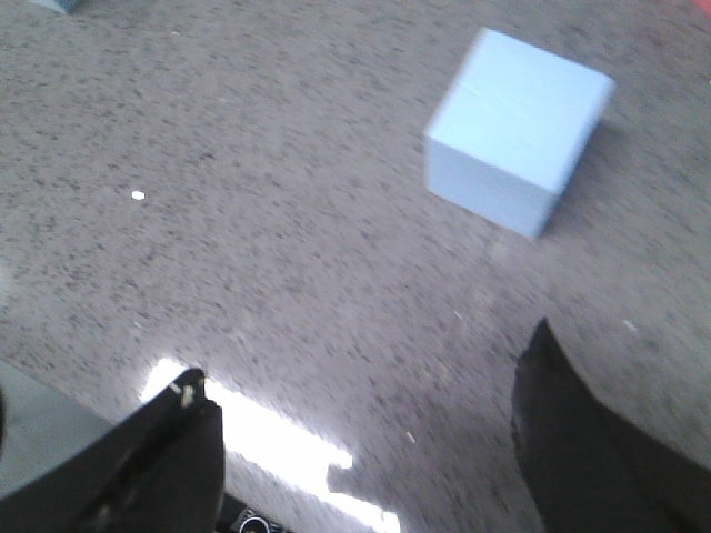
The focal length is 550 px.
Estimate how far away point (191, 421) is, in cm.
9.9
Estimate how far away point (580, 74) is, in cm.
24.6
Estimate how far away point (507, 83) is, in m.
0.249
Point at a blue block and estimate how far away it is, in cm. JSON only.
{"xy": [512, 124], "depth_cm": 24.3}
